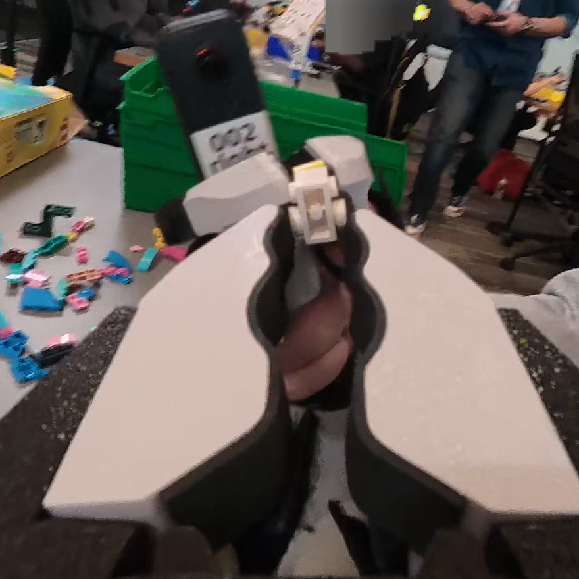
### How far apart, point to point, are the spot at [191, 345] and the table @ [66, 171]? (in centimeters) No need to be exact. Answer in JSON.
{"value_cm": 58}

### How far apart, point to point, are the spot at [557, 377] and the white brick assembly @ [317, 215]? (in centimeters) No need to be exact. Answer in JSON.
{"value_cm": 7}

### How far apart, point to point, are the spot at [356, 524] and the spot at [226, 110]? (in centimeters) No need to be exact. Answer in JSON.
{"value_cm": 22}

### How far apart, point to point, are the spot at [302, 58] and the spot at [503, 503]? (in centimeters) No need to be exact. Answer in JSON.
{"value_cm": 223}

### the depth at the white brick assembly @ [317, 215]? (in centimeters) No need to be exact. Answer in JSON.
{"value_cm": 13}

### The table @ [66, 171] vs the spot at [356, 524]: how much deeper into the scene is the first? (in centimeters) No need to be exact. Answer in JSON.
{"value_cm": 33}

### please estimate depth for the spot at [191, 345]
(in centimeters) No need to be exact. Answer in JSON.
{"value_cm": 9}

